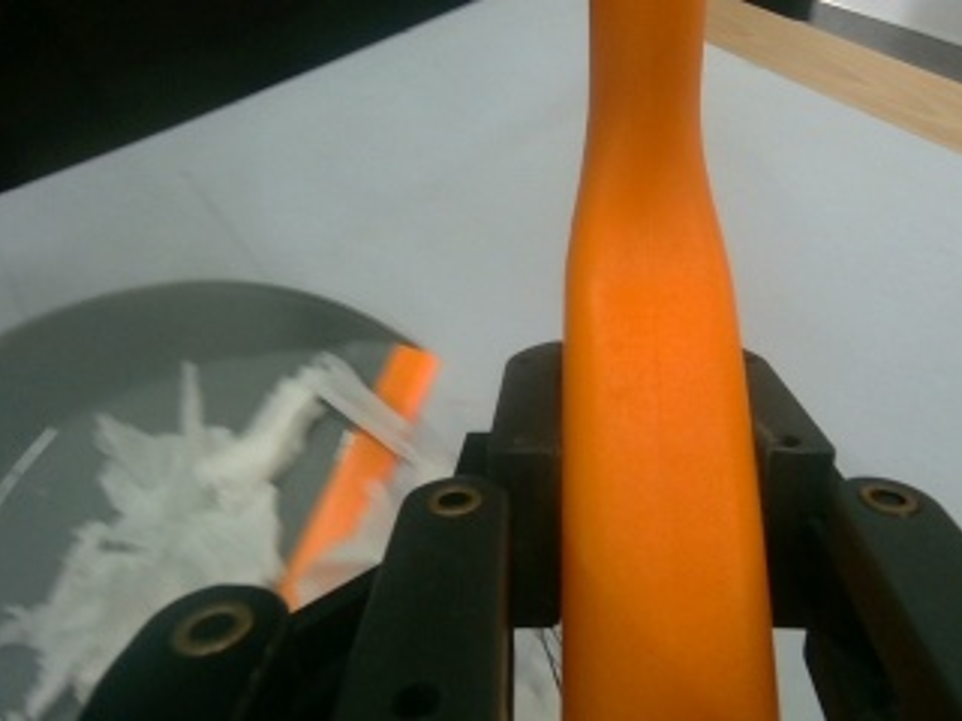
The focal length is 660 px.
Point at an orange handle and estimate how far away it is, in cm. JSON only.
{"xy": [665, 584], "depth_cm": 6.8}
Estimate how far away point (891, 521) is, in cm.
6.8
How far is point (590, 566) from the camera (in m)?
0.07
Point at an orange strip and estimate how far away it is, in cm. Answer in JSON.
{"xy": [368, 461], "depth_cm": 23.3}
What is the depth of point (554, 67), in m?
0.39
